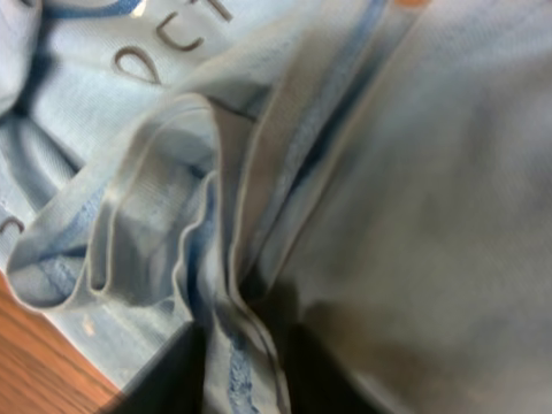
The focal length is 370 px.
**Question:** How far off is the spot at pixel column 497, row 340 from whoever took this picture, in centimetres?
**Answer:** approximately 10.1 centimeters

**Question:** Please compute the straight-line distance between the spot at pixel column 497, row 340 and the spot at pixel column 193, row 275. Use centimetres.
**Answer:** approximately 8.1 centimeters

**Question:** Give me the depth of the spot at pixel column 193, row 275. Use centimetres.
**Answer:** approximately 9.7 centimeters

